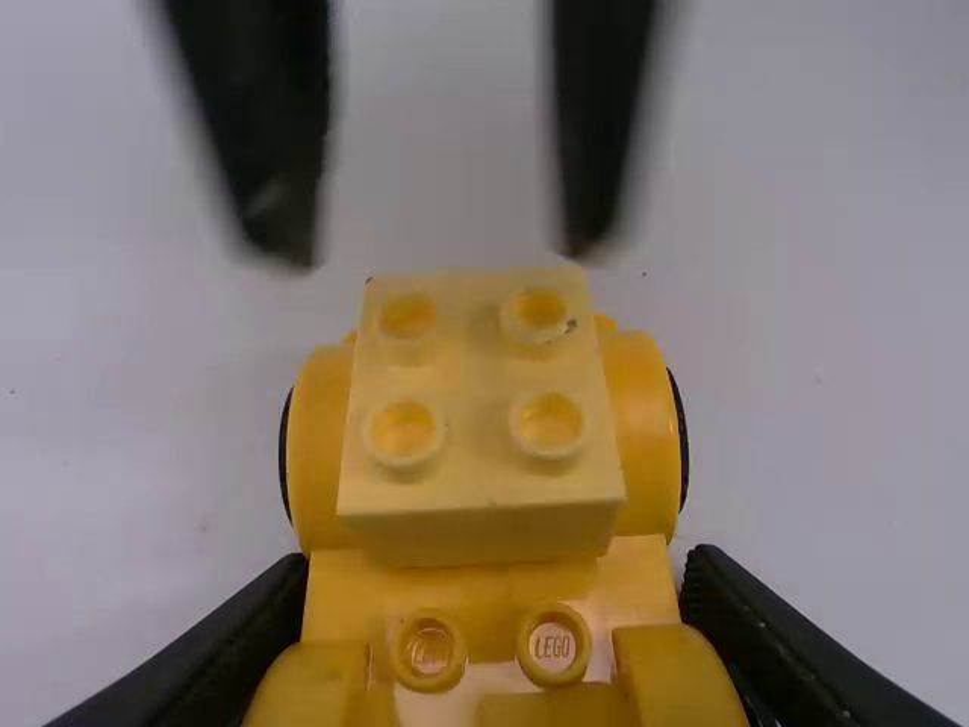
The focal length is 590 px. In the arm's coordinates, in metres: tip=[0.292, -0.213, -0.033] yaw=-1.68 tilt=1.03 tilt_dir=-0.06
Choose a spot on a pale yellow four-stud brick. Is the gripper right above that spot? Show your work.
Pale yellow four-stud brick: pixel (477, 526)
Where the gripper would land: (500, 583)
Offset right in the image ~ 0.000 m
Offset up in the image ~ 0.000 m
Image right, in the arm's axes = (cos(yaw), sin(yaw)) = (cos(-1.68), sin(-1.68)) = (-0.109, -0.994)
Image up, in the arm's axes = (-sin(yaw), cos(yaw)) = (0.994, -0.109)
Move = offset right * image right + offset up * image up = 0.000 * (-0.109, -0.994) + 0.000 * (0.994, -0.109) = (0.000, 0.000) m
New position = tip + move = (0.292, -0.213) + (0.000, 0.000) = (0.292, -0.213) m
Length of the move = sqrt(0.000**2 + 0.000**2) = 0.000 m
Lined up (within 0.02 m)? 0.000 < 0.02, so yes
